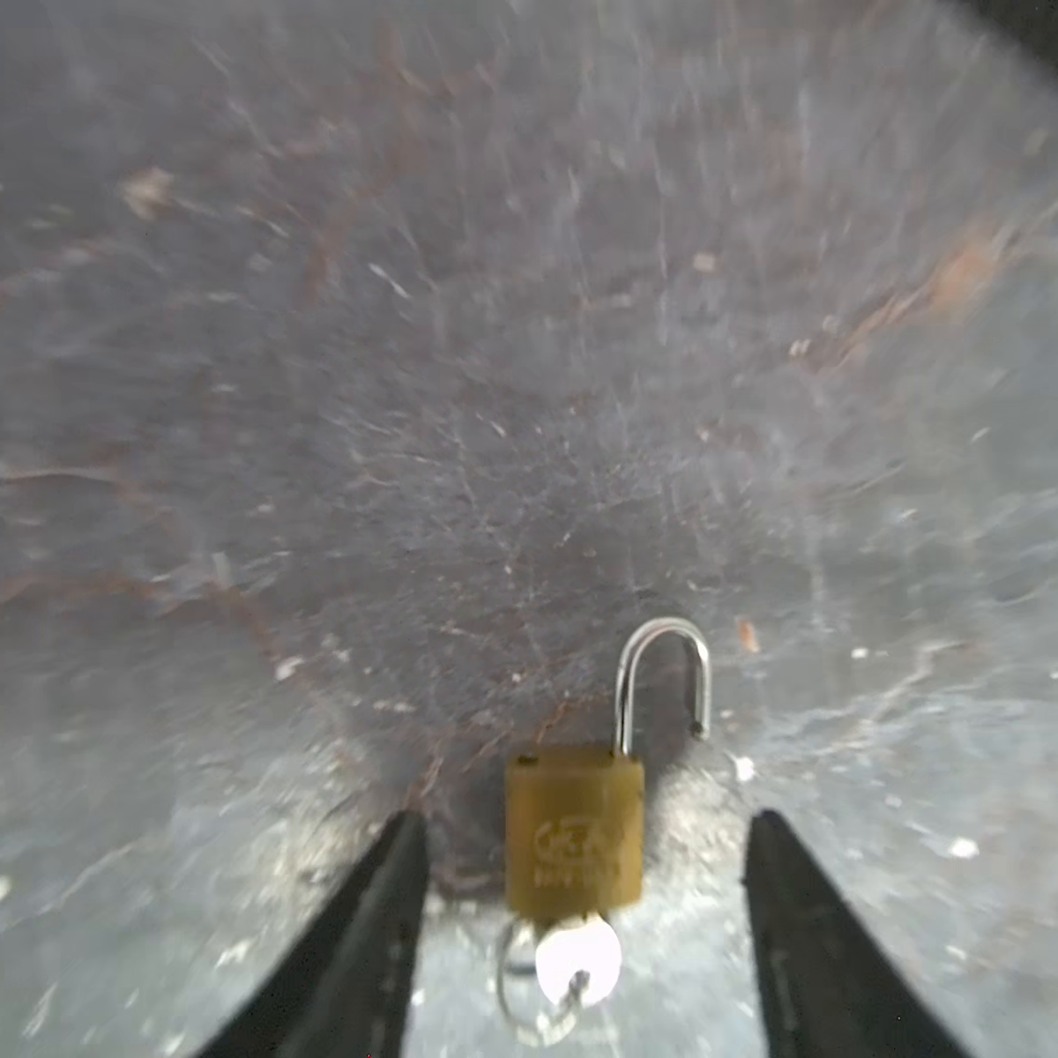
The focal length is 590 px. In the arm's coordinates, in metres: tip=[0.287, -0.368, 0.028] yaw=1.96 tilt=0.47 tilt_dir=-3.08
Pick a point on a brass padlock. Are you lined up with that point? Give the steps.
Brass padlock: at (574, 830)
Going straight down, the gripper lands at: (568, 831)
Error right in the picture ≈ 0.001 m
Error up in the picture ≈ 0.001 m
Picture right, in the arm's axes = (cos(yaw), sin(yaw)) = (cos(1.96), sin(1.96)) = (-0.379, 0.925)
Picture up, in the arm's axes = (-sin(yaw), cos(yaw)) = (-0.925, -0.379)
Move = error right × picture right + error up × picture up = 0.001 × (-0.379, 0.925) + 0.001 × (-0.925, -0.379) = (-0.001, 0.001) m
Goal = tip + move = (0.287, -0.368) + (-0.001, 0.001) = (0.286, -0.367) m
Length of the move = √((-0.001)² + 0.001²) = 0.001 m
Lined up (within 0.02 m)? 0.001 < 0.02, so yes
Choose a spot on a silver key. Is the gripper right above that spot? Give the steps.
Silver key: at (578, 962)
Going straight down, the gripper lands at: (568, 831)
Error right in the picture ≈ 0.003 m
Error up in the picture ≈ -0.028 m
Picture right, in the arm's axes = (cos(yaw), sin(yaw)) = (cos(1.96), sin(1.96)) = (-0.379, 0.925)
Picture up, in the arm's axes = (-sin(yaw), cos(yaw)) = (-0.925, -0.379)
Move = error right × picture right + error up × picture up = 0.003 × (-0.379, 0.925) + (-0.028) × (-0.925, -0.379) = (0.025, 0.013) m
Goal = tip + move = (0.287, -0.368) + (0.025, 0.013) = (0.312, -0.355) m
Length of the move = √(0.025² + 0.013²) = 0.028 m
Lined up (within 0.02 m)? 0.028 ≥ 0.02, so no
